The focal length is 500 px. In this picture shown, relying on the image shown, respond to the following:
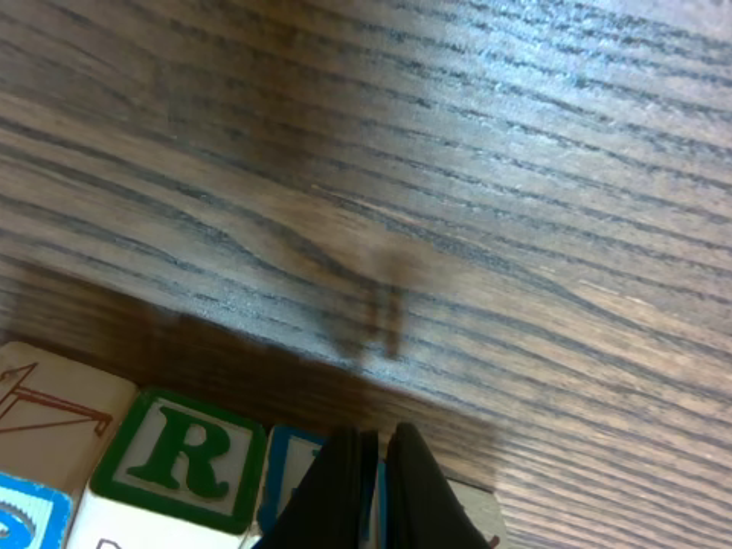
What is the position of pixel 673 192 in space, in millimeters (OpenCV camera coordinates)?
(58, -16, 94)

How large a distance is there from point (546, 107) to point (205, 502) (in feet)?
0.314

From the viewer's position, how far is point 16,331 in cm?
10.5

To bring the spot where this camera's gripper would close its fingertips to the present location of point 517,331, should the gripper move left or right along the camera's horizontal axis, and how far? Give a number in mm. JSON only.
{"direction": "right", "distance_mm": 34}

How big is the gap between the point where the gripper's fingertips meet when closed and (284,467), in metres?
0.021

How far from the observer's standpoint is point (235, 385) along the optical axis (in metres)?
0.111

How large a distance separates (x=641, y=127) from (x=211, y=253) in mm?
84

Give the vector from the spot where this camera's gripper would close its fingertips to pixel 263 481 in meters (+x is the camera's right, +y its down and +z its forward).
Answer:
(-0.019, 0.009, 0.006)

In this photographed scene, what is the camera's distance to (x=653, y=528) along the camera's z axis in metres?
0.135

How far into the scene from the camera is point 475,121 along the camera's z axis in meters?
0.088

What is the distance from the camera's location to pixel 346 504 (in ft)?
0.210

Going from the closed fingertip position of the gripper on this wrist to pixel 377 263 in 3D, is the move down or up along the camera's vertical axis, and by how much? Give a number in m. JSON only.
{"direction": "up", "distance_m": 0.036}

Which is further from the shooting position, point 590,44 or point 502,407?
point 502,407

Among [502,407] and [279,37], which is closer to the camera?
[279,37]

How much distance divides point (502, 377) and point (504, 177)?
4.6cm

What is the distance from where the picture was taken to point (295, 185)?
3.63 inches

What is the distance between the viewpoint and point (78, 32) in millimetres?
81

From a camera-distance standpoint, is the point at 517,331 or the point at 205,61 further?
the point at 517,331

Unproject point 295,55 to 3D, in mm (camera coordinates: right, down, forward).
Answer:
(-12, -37, 83)

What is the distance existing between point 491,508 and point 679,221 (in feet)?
0.264

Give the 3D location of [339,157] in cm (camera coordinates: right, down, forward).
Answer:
(-0.5, -2.1, 9.0)

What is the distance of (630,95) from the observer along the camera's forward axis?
0.086m

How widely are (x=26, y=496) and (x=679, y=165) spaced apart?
13.1 centimetres

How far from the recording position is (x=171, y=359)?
0.355 ft

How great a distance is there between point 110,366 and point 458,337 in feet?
0.252
